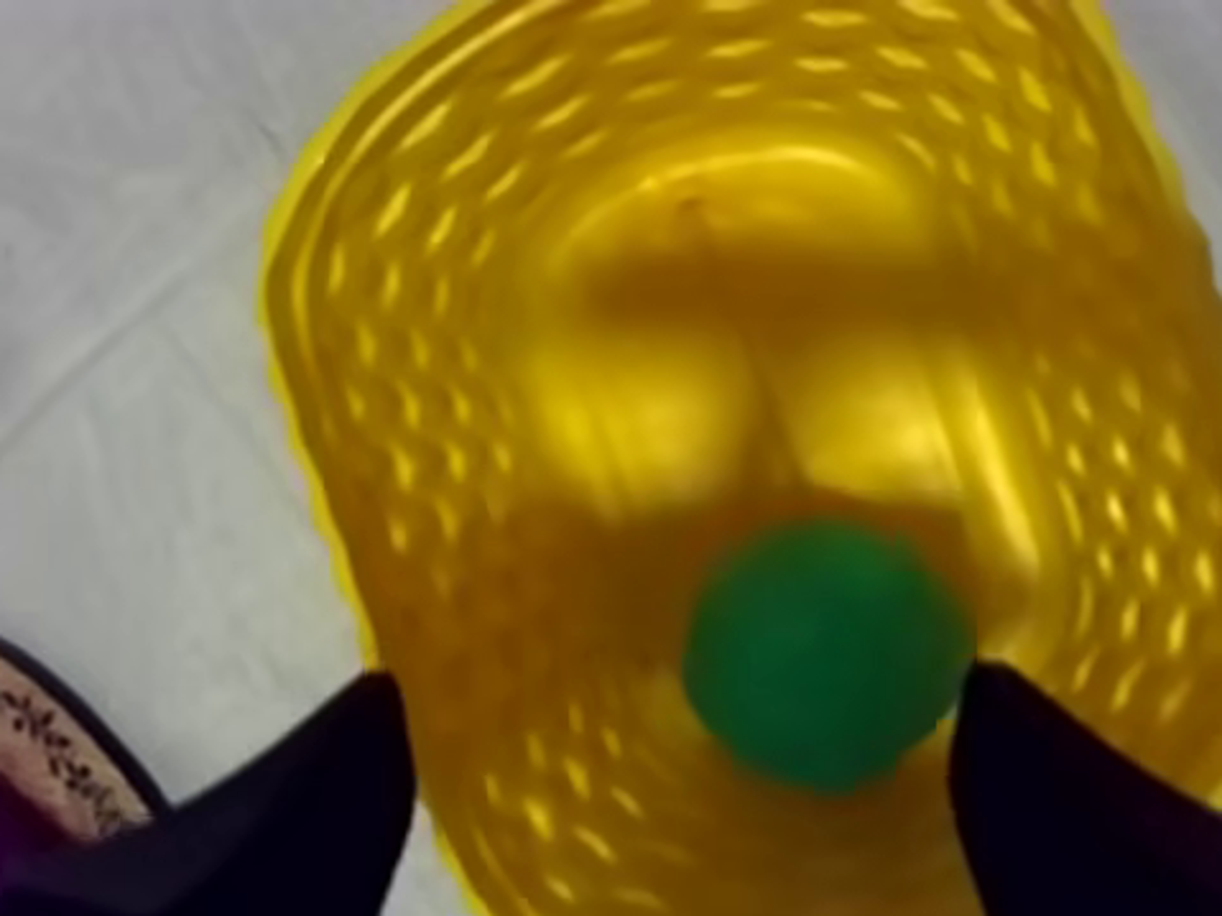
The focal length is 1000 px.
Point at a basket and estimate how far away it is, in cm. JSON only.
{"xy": [473, 332], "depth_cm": 26.1}
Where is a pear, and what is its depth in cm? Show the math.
Position in the image: (822, 651)
Edges: (722, 743), (922, 560)
Apparent span = sqrt((922 - 722)^2 + (743 - 560)^2) = 271 px
Actual span ≈ 6.5 cm
Distance from the camera = focal length * actual span / apparent span = 1000 * 6.5 / 271 = 24.0 cm
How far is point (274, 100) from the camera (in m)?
0.291
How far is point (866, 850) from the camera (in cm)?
22.7
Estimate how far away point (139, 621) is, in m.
0.300
